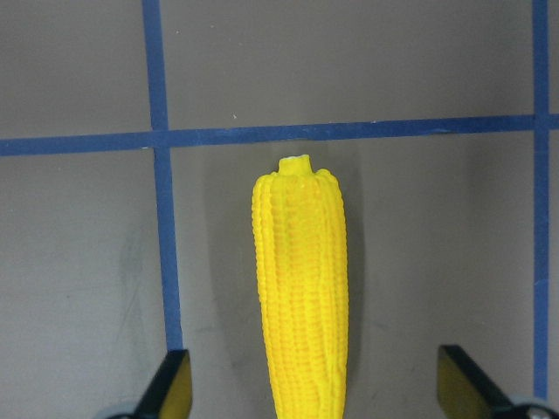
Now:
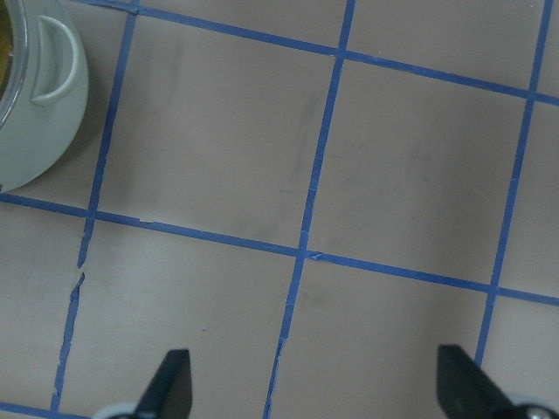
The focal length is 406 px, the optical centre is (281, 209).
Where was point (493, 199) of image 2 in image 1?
[509, 326]
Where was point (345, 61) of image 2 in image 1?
[173, 151]
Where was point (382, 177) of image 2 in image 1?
hidden
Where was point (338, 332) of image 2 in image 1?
out of view
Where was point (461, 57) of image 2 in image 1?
[394, 84]
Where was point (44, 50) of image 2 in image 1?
out of view
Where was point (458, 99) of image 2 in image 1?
[405, 165]
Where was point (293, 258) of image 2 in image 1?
out of view
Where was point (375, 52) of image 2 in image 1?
[225, 121]
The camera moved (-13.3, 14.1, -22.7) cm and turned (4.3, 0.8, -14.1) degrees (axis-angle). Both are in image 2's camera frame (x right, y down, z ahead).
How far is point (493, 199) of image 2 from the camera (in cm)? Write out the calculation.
Match in image 1: (509, 326)
Lens distortion: small
Corrected for the turn = (509, 326) rotated by (-4.3, -0.8, 14.1) degrees = (469, 412)
Disparity in y = 412 - 199 = 213 px
Pixels from centre = 412 - 209 = 203 px
Depth = (focal length * move down - pixels from centre * move ahead) / disparity = (406 * 14.1 - 203 * (-22.7)) / 213 = (5724.6 - (-4608.1)) / 213 = 10332.7 / 213 = 48.5 cm
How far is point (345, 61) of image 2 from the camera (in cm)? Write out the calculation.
Match in image 1: (173, 151)
Lens distortion: small
Corrected for the turn = (173, 151) rotated by (-4.3, -0.8, 14.1) degrees = (182, 156)
Disparity in x = 182 - 345 = -163 px
Pixels from centre = 182 - 281 = -99 px
Depth = (focal length * move right - pixels from centre * move ahead) / disparity = (406 * (-13.3) - (-99) * (-22.7)) / (-163) = (-5399.8 - 2247.3) / (-163) = -7647.1 / (-163) = 46.9 cm
